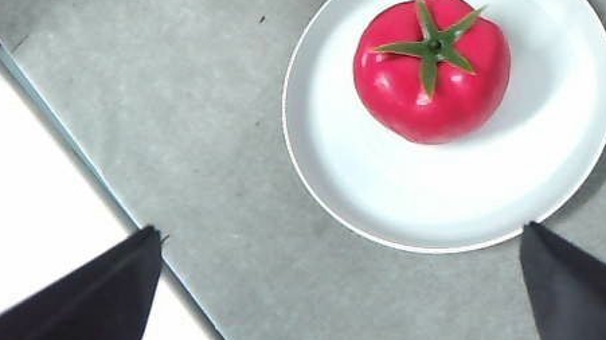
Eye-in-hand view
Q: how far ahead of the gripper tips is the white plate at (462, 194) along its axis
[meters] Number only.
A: 0.183
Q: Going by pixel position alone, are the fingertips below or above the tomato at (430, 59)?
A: below
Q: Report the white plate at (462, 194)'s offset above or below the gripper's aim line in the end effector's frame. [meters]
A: down: 0.096
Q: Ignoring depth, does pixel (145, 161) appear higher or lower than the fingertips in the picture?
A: higher
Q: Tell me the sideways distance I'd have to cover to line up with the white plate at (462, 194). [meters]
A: right: 0.065
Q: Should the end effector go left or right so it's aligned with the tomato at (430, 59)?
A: right
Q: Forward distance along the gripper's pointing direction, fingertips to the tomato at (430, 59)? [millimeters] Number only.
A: 177
